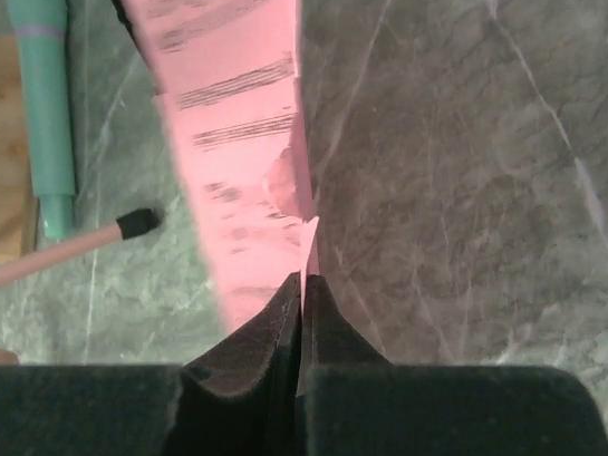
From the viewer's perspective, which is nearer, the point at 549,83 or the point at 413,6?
the point at 549,83

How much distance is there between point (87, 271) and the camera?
0.42 m

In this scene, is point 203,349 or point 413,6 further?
point 203,349

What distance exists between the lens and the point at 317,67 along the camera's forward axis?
0.938 ft

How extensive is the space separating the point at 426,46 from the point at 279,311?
0.19m

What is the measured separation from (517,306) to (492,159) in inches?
2.77

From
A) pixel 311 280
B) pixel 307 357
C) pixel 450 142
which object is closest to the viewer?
pixel 307 357

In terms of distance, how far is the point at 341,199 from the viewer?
277 millimetres

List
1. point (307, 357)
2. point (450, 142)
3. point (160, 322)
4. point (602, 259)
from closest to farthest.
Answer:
point (307, 357), point (602, 259), point (450, 142), point (160, 322)

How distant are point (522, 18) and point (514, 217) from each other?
94 millimetres

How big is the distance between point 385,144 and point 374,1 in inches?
3.15

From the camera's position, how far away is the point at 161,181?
0.37m

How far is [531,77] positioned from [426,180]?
0.224 ft

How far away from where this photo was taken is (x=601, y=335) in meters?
0.20

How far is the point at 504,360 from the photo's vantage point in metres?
0.23

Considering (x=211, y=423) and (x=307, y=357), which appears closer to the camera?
(x=211, y=423)

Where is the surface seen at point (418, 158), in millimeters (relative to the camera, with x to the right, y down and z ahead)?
(60, -36, 250)

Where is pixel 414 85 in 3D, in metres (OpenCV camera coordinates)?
(0.058, -0.075, 0.251)

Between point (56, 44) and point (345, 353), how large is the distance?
0.43 m

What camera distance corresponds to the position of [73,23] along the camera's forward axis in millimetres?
432

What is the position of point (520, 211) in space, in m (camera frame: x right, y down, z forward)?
(0.102, -0.008, 0.222)

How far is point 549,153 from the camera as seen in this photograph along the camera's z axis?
21.5 centimetres

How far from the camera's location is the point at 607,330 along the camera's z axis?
203 mm
